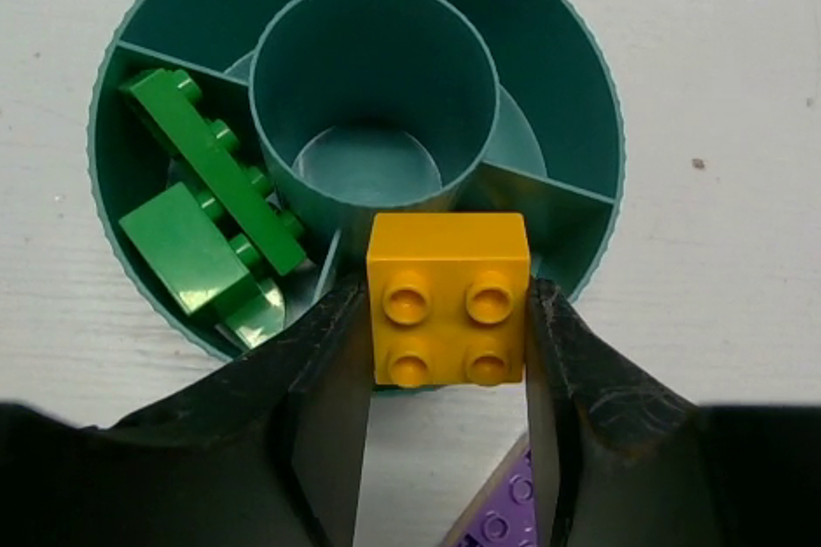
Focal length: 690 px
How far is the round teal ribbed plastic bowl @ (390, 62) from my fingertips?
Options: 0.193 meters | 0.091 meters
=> 0.091 meters
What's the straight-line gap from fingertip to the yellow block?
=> 0.016 meters
